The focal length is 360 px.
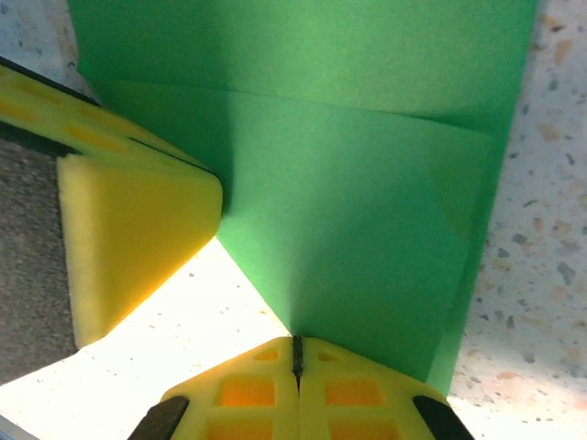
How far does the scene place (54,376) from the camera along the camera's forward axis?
0.181m

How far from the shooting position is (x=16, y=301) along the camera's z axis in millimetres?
54

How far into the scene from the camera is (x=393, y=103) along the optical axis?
64 millimetres

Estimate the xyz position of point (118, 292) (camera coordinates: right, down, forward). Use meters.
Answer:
(-0.031, 0.012, 0.062)

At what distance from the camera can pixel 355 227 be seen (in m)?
0.075

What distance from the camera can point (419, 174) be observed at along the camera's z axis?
0.066 metres

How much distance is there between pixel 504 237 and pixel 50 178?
2.95 inches

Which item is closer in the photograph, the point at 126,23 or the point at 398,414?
the point at 398,414

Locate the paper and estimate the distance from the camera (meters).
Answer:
(367, 211), 0.073 meters

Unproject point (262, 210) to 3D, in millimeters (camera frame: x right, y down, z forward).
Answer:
(-7, -3, 84)

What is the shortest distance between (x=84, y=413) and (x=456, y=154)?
0.703 feet

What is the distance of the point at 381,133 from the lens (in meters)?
0.067

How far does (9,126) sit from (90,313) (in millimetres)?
31

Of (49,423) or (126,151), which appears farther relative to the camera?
(49,423)

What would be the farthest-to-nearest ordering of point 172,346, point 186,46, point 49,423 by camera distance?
point 49,423
point 172,346
point 186,46

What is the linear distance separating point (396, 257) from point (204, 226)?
43 mm

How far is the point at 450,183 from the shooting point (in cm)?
6.4

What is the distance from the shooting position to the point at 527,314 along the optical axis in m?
0.070
